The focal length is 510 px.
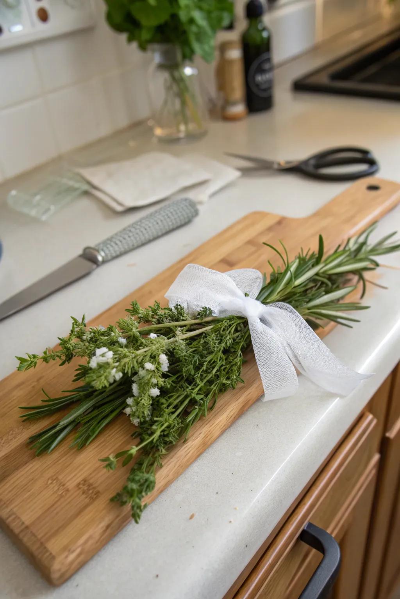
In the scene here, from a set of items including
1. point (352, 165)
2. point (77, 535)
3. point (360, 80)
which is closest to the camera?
point (77, 535)

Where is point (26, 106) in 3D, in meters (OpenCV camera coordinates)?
(-0.33, -0.37, 0.98)

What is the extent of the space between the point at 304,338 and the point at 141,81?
2.98 feet

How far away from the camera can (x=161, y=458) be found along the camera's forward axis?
0.43 metres

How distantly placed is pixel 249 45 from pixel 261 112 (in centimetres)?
15

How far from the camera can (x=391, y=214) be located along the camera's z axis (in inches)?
30.3

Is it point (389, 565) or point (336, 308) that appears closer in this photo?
point (336, 308)

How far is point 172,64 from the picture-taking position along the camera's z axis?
1039 millimetres

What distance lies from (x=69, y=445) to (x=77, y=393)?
5 cm

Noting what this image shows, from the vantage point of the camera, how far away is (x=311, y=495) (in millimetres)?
526

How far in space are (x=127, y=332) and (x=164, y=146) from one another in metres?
0.75

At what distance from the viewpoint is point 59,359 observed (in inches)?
21.3

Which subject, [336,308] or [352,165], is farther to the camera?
[352,165]

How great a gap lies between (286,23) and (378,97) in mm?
441

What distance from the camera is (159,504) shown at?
418mm

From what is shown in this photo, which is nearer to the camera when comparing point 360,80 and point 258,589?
point 258,589

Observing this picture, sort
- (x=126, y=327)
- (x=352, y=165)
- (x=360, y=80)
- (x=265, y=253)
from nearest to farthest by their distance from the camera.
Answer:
(x=126, y=327) < (x=265, y=253) < (x=352, y=165) < (x=360, y=80)

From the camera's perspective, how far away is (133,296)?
63 cm

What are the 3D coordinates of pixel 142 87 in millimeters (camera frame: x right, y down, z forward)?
(-133, -494, 1192)

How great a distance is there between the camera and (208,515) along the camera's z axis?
1.34 ft

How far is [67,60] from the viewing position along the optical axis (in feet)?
3.34

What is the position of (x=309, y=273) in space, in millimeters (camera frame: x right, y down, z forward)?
(120, -29, 562)

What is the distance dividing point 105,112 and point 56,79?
144 millimetres
